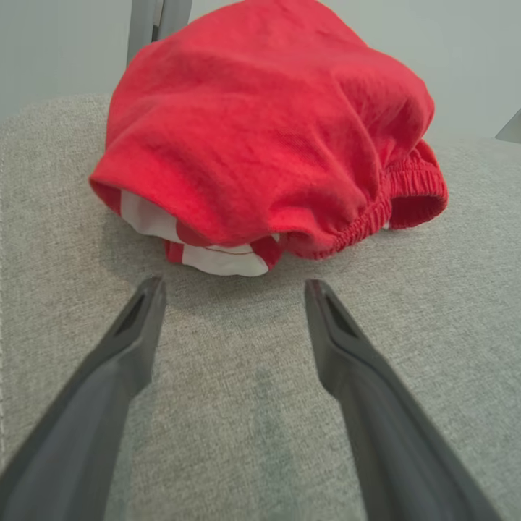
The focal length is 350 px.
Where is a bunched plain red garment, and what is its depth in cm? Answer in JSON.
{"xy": [265, 130], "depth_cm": 11.0}
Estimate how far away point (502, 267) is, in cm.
23.0
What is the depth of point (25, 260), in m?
0.17
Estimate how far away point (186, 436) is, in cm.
12.3
